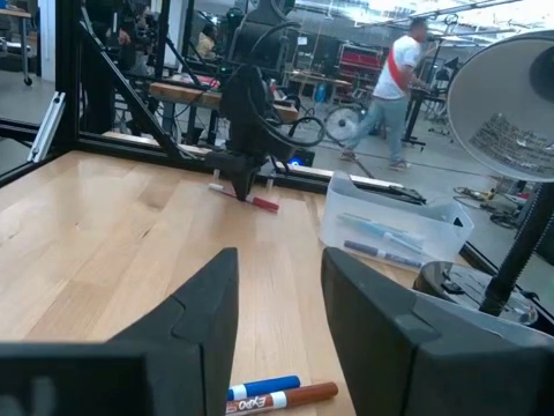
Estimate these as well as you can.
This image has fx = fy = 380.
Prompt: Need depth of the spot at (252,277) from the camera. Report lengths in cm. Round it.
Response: Approx. 44 cm.

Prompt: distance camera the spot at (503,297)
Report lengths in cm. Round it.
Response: Approx. 45 cm.

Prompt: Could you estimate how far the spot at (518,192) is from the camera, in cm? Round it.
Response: Approx. 359 cm.

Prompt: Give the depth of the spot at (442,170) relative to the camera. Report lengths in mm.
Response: Approx. 3900 mm.

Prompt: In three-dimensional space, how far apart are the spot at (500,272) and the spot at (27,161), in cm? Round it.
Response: Approx. 68 cm.

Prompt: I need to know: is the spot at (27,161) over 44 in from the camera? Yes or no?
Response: No.

